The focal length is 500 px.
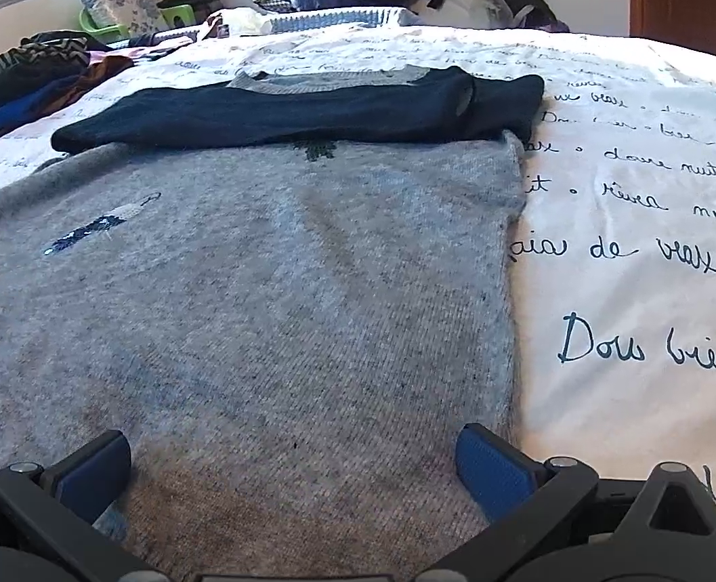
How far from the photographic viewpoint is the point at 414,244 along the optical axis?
23.5 cm

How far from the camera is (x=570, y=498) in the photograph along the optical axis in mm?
77

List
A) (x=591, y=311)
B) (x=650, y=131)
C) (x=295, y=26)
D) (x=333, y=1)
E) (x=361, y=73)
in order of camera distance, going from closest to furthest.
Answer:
(x=591, y=311) < (x=650, y=131) < (x=361, y=73) < (x=295, y=26) < (x=333, y=1)

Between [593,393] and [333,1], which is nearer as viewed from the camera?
[593,393]

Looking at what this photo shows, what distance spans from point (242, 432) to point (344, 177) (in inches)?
7.32

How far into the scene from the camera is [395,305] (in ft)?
0.643

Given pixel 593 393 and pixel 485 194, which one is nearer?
pixel 593 393

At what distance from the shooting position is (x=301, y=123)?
0.369 meters

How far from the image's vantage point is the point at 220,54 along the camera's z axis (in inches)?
29.92

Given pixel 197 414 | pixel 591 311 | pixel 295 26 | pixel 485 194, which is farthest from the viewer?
pixel 295 26

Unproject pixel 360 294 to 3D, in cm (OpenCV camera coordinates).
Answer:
(0.1, 0.1, 20.2)

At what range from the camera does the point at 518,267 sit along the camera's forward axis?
21.8cm

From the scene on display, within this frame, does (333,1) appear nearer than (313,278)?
No

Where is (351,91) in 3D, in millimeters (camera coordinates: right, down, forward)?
(-3, -179, 432)

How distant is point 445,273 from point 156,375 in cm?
12.3

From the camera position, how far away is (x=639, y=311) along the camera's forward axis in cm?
18.6

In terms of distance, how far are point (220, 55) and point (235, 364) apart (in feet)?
2.439

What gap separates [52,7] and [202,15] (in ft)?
2.891

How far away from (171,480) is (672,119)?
462 millimetres

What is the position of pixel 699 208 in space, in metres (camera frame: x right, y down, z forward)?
(0.208, -0.051, 0.253)

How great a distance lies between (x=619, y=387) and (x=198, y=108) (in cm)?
39.6

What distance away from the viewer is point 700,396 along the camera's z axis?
0.483ft

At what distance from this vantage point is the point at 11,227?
1.028ft
